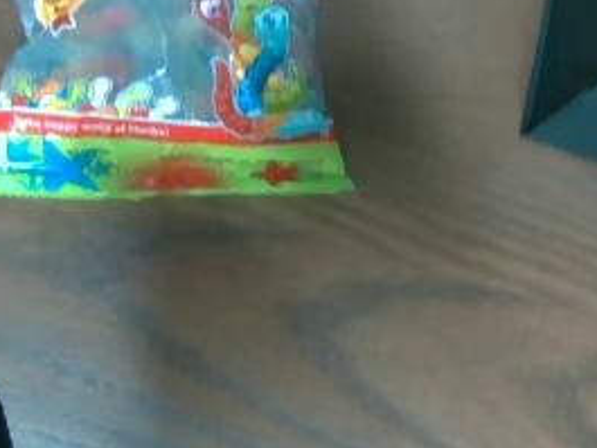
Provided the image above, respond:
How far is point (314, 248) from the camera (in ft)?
1.00

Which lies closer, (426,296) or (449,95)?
(426,296)

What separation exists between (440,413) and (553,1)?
0.20 metres

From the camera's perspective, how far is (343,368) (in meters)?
0.30

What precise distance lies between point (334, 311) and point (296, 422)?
0.04 metres

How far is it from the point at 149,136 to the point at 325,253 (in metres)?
0.09

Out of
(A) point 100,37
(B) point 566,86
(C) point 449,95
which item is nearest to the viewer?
(A) point 100,37

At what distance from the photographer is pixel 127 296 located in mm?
289

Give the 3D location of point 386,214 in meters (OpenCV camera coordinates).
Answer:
(0.038, -0.004, 0.313)

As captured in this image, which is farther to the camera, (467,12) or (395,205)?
(467,12)

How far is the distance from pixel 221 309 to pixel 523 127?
15.9 cm

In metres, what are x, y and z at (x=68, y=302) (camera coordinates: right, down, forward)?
(-0.087, 0.029, 0.285)

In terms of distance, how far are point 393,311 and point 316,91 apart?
3.79 inches

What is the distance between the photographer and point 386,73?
1.073 feet

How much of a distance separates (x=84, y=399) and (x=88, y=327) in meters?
0.03

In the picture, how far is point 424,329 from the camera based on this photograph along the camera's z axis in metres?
0.30

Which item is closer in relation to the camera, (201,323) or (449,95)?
(201,323)

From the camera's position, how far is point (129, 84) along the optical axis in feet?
0.88

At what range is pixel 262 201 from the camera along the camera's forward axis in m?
0.30

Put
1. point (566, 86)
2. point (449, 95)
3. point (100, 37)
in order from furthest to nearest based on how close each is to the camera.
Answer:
point (449, 95) → point (566, 86) → point (100, 37)

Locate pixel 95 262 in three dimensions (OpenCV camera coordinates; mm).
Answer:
(-78, 14, 289)

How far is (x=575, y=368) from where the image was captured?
0.31 m

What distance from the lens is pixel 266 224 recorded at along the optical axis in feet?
1.00
